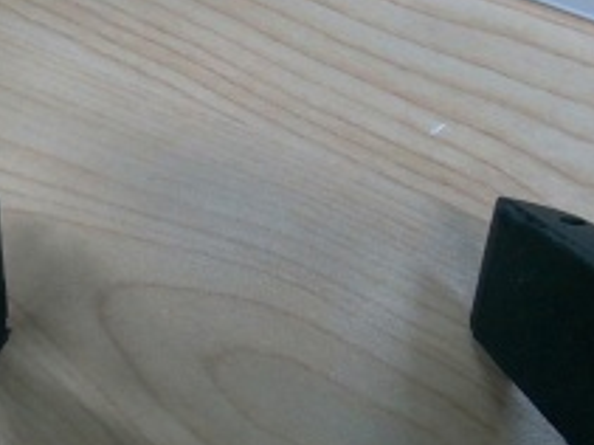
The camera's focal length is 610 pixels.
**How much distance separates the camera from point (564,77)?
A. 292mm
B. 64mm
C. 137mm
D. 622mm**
C

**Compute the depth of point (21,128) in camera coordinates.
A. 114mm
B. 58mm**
A

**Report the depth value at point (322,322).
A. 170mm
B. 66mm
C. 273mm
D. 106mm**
D

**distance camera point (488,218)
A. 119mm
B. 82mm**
A

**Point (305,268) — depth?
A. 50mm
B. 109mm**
B

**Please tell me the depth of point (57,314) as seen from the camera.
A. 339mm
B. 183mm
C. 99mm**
C

